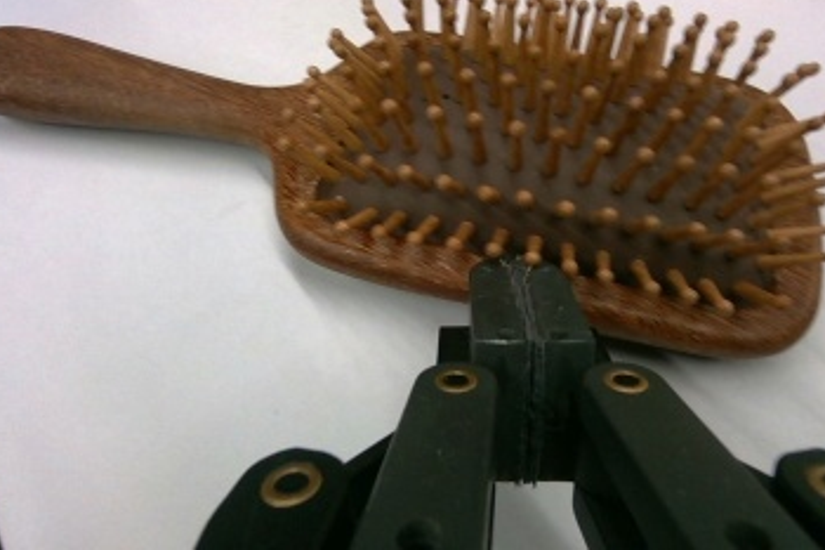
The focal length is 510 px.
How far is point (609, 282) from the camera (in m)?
0.097
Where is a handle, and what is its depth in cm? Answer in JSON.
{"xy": [48, 76], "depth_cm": 14.1}
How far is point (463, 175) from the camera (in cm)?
11.6
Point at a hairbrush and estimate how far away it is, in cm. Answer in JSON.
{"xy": [526, 133], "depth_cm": 10.7}
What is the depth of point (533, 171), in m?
0.103
